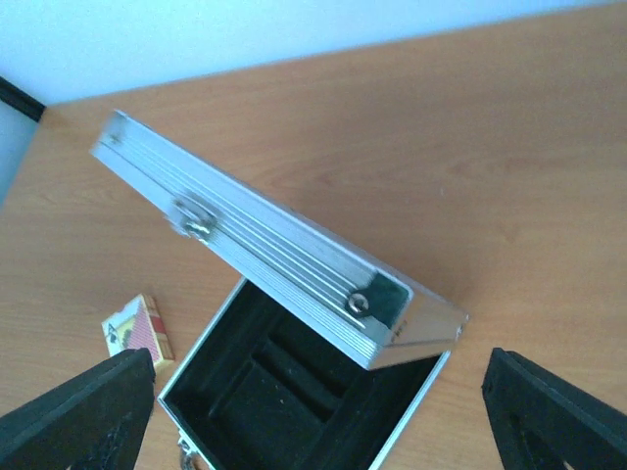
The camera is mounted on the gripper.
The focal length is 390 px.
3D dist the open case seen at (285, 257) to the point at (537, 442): 10 centimeters.
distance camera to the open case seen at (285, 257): 15 centimeters.
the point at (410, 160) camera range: 41 centimeters.
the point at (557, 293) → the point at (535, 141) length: 15 centimeters.
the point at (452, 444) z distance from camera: 31 centimeters.
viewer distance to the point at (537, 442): 8 centimeters.
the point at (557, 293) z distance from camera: 32 centimeters.
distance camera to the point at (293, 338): 38 centimeters.
